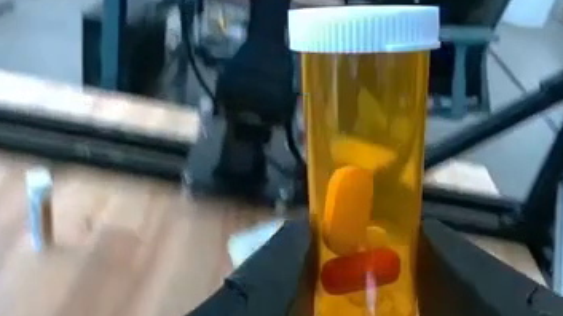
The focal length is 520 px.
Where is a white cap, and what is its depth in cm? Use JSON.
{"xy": [334, 29], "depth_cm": 8.7}
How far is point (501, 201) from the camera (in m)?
0.68
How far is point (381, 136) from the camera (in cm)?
9.3
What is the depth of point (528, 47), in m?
4.72
